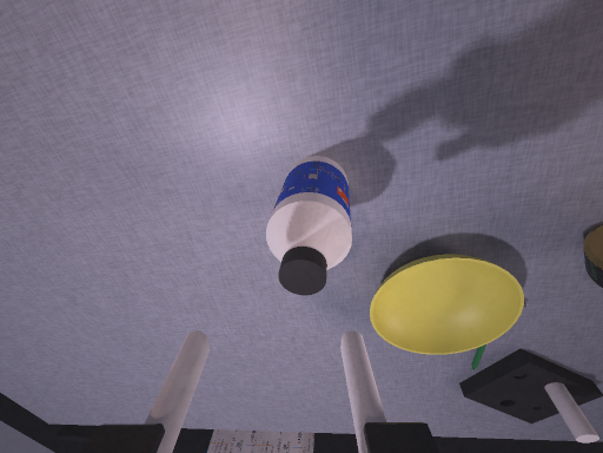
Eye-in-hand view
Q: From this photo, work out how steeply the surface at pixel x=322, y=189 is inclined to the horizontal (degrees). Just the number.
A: 90
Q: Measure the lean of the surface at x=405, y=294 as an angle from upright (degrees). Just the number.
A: 89
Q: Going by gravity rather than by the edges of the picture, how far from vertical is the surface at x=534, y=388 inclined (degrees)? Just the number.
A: 90
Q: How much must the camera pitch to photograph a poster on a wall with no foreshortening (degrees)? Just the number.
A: 56
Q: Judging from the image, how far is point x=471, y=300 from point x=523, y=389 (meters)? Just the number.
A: 0.198
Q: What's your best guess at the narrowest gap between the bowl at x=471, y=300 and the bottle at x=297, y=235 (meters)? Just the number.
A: 0.085
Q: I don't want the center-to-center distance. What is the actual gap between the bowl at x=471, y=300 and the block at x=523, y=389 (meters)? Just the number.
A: 0.099
